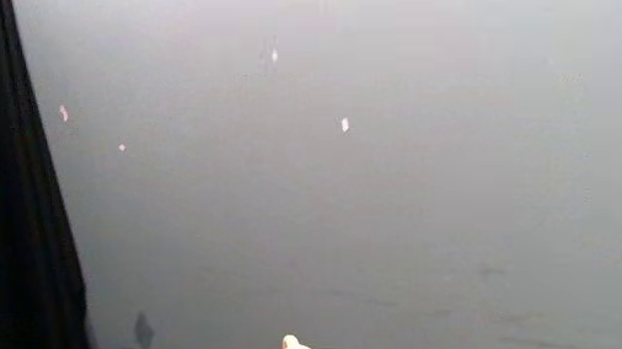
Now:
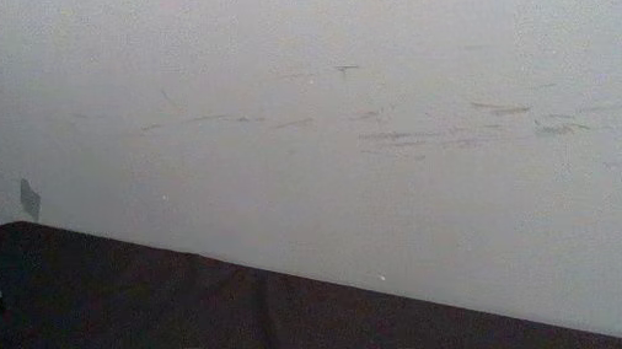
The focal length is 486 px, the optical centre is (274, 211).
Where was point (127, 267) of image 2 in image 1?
out of view
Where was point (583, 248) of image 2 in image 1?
out of view
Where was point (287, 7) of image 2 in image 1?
[430, 207]
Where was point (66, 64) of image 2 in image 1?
[203, 223]
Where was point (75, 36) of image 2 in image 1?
[215, 201]
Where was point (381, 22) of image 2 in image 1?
[532, 234]
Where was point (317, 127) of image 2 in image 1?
[455, 320]
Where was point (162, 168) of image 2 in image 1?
[283, 331]
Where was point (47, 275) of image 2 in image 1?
out of view
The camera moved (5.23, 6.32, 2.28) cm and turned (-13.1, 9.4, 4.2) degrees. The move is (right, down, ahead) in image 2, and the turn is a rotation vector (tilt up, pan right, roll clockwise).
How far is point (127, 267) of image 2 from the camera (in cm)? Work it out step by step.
In image 1: out of view, so can't triangulate
Depth by eye: about 61.8 cm
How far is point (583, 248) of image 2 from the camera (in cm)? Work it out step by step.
In image 1: out of view, so can't triangulate
Depth by eye: about 36.5 cm
